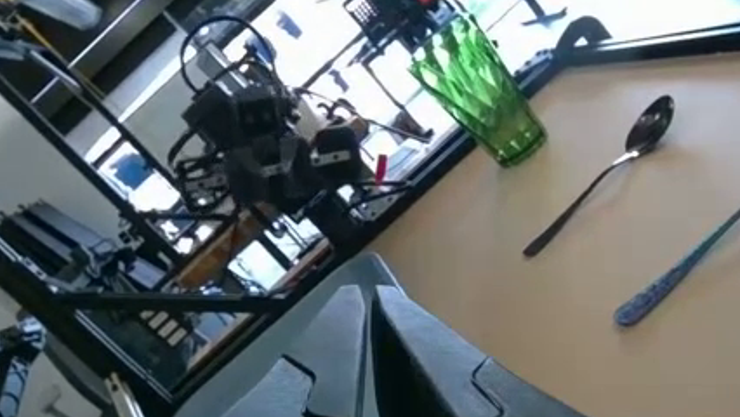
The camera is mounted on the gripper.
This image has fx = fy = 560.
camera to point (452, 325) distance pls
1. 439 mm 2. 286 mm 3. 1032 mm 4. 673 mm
1. 439 mm
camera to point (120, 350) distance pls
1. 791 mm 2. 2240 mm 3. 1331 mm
1. 791 mm
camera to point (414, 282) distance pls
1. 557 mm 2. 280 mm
1. 557 mm
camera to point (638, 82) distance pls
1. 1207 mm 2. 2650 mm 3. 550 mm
3. 550 mm
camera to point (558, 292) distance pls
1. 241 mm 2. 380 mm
2. 380 mm
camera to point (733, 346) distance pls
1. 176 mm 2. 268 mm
2. 268 mm
